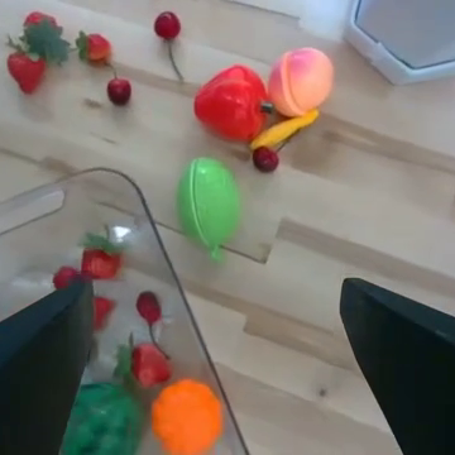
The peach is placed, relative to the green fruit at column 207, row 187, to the right in this shot.
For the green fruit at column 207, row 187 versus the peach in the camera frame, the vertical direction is down.
